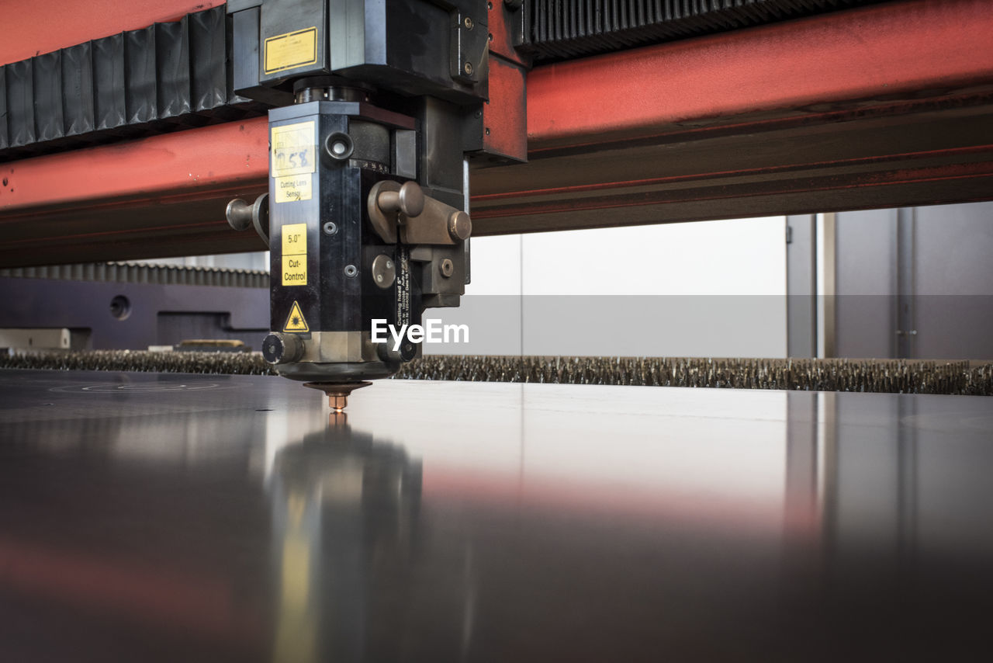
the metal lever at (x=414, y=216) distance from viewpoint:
1.00 meters
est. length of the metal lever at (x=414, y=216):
0.10 meters
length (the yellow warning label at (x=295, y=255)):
0.06 meters
